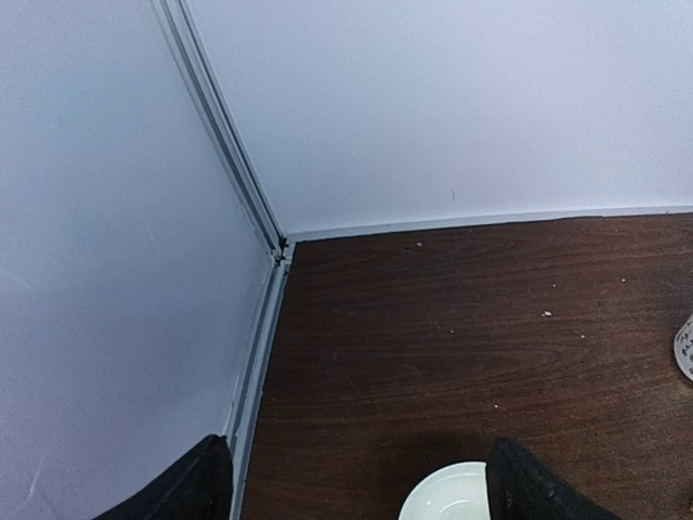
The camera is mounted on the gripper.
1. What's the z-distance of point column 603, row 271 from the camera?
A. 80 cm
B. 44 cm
B
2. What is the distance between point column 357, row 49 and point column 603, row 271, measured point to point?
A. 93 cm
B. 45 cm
B
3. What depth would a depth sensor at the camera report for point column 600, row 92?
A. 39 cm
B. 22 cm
A
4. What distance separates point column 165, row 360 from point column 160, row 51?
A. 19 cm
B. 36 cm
B
